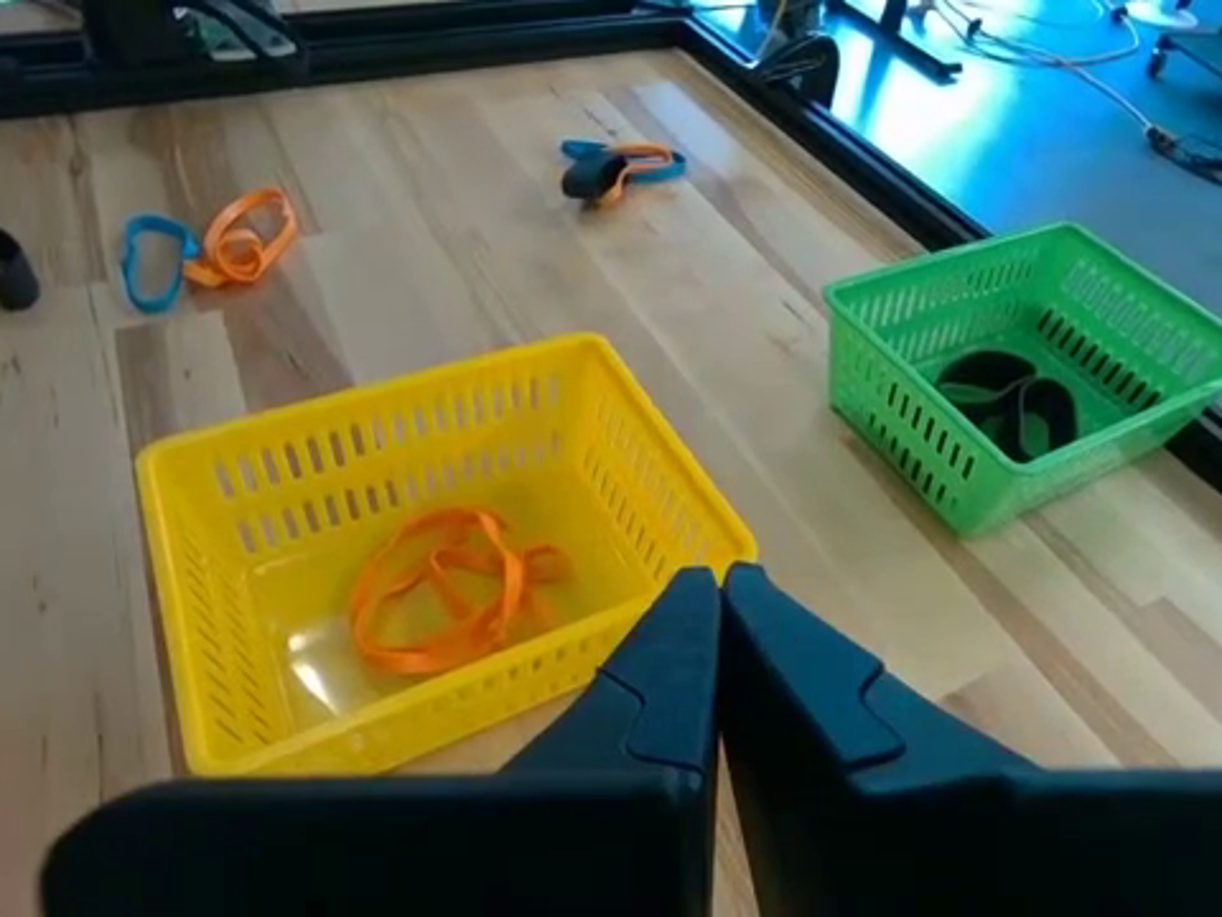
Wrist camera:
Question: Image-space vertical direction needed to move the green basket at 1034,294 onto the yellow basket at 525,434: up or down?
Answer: down

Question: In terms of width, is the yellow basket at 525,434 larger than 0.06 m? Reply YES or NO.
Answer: YES

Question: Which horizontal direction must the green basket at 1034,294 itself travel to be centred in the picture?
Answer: left

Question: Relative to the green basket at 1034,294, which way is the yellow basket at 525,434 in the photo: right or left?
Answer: left

